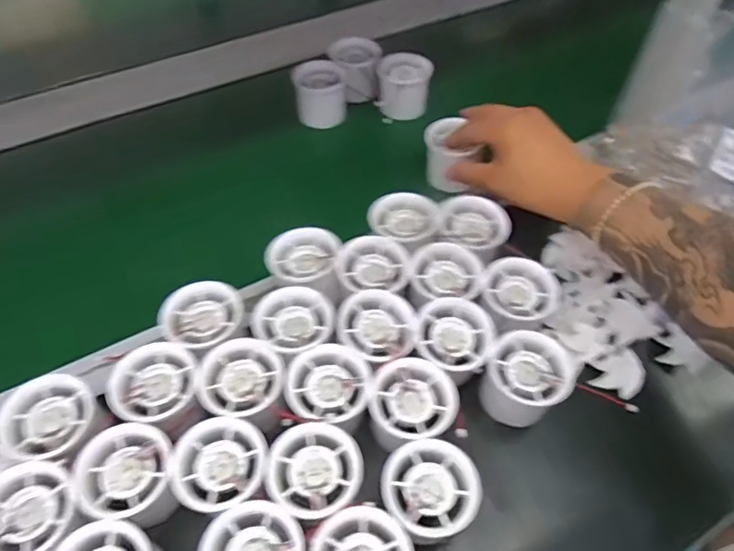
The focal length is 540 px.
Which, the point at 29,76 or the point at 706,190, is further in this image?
the point at 29,76

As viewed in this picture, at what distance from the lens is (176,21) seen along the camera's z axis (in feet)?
7.414

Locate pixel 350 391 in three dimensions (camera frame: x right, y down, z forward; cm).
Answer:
(-1.1, 8.1, 37.3)

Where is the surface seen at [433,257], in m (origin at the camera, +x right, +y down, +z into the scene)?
(0.054, -0.015, 0.437)

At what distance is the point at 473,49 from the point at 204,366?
1.808m

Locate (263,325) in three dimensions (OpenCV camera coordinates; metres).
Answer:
(-0.075, 0.037, 0.391)

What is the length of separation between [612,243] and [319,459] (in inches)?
10.34

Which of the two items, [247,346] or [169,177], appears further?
[169,177]

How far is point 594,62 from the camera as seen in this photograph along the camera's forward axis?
5.723 feet

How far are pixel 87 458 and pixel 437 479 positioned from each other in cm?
22.1

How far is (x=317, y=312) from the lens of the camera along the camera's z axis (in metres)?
0.402

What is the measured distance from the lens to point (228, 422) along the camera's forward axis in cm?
35.3

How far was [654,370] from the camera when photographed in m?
0.449

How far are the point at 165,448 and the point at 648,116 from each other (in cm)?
53.2

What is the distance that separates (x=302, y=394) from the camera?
1.210ft

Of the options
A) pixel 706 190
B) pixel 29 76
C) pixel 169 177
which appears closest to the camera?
pixel 706 190

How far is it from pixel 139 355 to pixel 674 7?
538mm

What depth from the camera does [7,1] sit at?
1980 mm

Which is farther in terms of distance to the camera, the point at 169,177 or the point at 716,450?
the point at 169,177

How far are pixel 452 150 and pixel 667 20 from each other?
22.7 cm

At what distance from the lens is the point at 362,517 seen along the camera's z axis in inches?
12.71

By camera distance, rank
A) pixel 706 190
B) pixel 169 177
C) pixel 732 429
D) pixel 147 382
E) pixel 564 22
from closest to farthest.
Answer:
pixel 147 382 < pixel 732 429 < pixel 706 190 < pixel 169 177 < pixel 564 22

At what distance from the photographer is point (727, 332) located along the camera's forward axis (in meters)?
0.328
